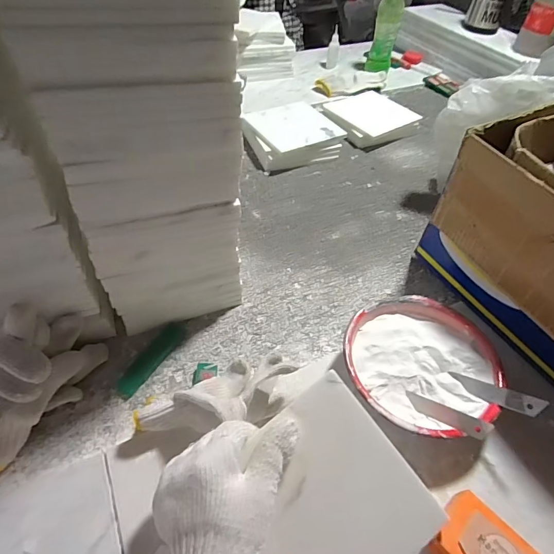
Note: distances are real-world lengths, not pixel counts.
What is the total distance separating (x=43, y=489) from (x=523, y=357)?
0.545m

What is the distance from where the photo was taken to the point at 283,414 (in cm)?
33.7

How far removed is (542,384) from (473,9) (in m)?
1.004

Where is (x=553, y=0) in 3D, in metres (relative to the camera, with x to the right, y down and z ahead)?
(0.597, -0.598, 0.852)

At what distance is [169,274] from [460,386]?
13.69 inches

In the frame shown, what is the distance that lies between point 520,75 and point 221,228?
50.5 cm

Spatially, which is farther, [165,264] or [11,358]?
[165,264]

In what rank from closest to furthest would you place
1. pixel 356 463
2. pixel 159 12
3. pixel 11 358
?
1. pixel 159 12
2. pixel 356 463
3. pixel 11 358

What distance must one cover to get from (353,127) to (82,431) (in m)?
0.708

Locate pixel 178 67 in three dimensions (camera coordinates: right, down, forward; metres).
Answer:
(-0.076, -0.163, 0.307)

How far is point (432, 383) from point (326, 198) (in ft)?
1.267

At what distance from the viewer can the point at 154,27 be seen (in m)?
0.286

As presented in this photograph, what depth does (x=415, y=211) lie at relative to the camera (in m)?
0.690

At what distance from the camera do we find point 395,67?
1.092m

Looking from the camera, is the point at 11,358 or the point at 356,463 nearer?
the point at 356,463

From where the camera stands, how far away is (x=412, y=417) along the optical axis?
0.407 m

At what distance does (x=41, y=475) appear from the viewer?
387mm

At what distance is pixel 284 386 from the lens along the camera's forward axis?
44.9 centimetres

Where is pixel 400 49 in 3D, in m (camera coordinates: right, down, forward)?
(0.367, -0.678, 1.174)

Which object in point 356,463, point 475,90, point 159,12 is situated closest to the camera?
point 159,12

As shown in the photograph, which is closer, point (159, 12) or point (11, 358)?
point (159, 12)

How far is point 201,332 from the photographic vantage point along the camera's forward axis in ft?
1.669

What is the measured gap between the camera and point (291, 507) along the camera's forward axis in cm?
31.5
